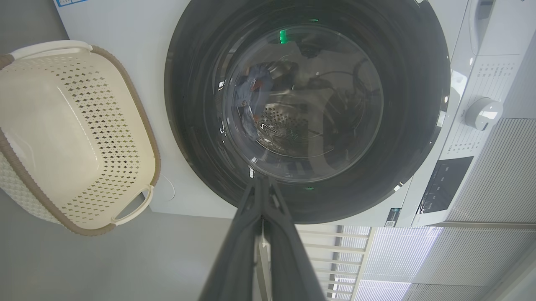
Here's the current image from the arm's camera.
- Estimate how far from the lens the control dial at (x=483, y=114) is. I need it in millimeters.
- 311 millimeters or so.
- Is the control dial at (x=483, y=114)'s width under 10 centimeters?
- Yes
